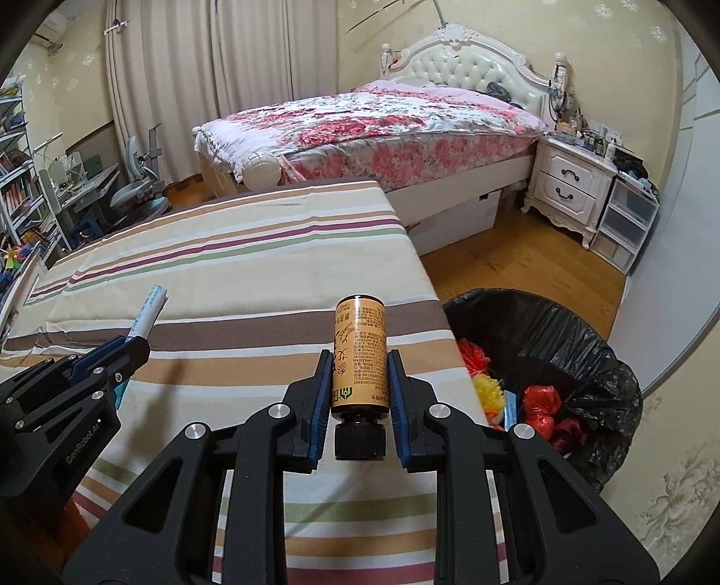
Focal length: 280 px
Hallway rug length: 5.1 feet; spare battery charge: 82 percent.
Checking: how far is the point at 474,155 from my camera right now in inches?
40.1 in
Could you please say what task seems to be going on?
A two-armed gripper setup seems to be picking up items from the striped cloth, perhaps to throw them away or tidy up.
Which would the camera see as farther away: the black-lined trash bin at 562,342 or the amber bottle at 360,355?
the black-lined trash bin
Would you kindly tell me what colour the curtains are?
Beige
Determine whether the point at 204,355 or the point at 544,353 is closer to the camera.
the point at 204,355
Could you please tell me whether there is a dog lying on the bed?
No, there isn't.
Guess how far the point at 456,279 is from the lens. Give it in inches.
46.1 in
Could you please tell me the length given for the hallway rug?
5.1 feet
